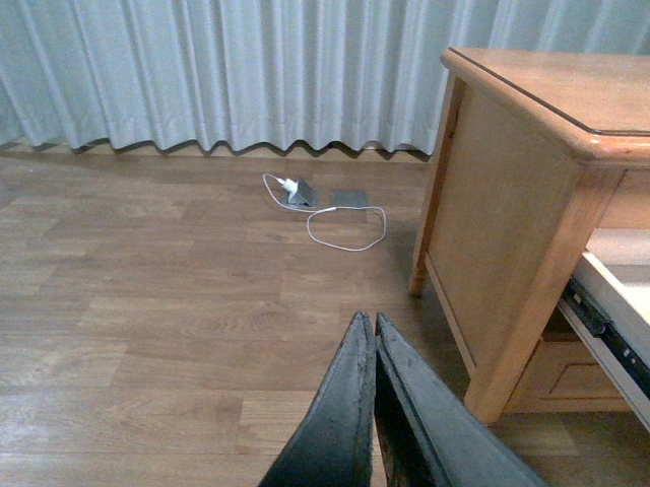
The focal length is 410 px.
depth at the spot at 499,327 (cm): 49.4
estimated depth of the spot at 87,284 (cm): 94.2
distance from the spot at 505,337 to the spot at 499,38 (cm): 129.1
